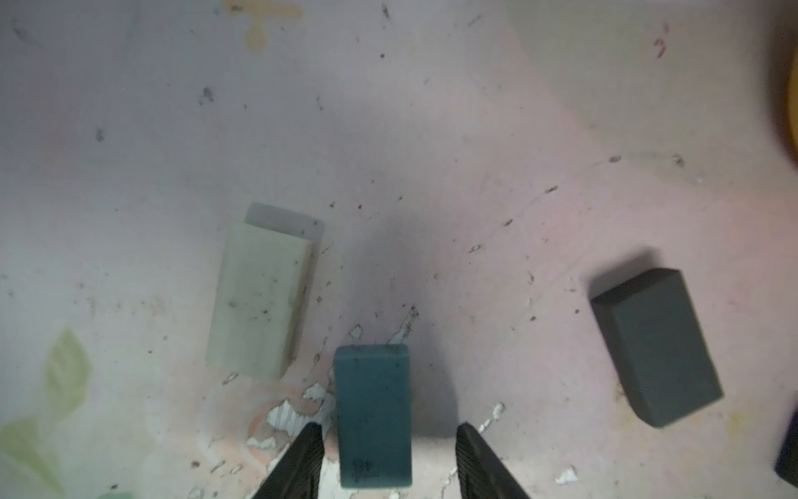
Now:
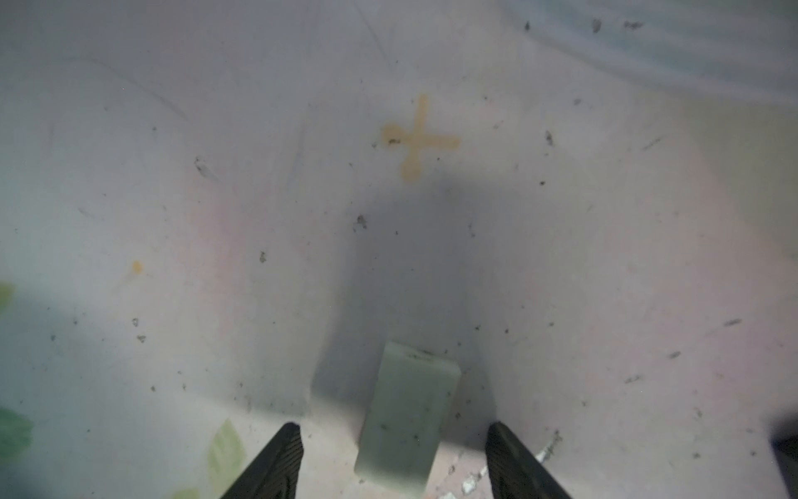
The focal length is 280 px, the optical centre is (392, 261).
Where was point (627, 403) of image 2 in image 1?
[472, 272]
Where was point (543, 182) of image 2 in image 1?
[383, 55]
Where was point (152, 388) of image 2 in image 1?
out of view
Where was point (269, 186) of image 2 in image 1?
[103, 55]
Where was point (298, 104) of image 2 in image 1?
out of view
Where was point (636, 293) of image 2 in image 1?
[473, 164]
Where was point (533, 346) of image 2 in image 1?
[385, 221]
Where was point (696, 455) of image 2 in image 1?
[533, 319]
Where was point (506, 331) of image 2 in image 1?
[359, 207]
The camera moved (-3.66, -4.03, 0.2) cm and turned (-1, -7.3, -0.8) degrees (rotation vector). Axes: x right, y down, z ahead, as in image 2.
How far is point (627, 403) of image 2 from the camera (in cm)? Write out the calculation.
In image 1: (472, 272)
Lens distortion: small, but non-square pixels can throw off triangulation
Depth ≈ 9.0 cm
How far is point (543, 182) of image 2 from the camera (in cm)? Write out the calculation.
In image 1: (383, 55)
Lens distortion: small, but non-square pixels can throw off triangulation
Depth ≈ 8.6 cm
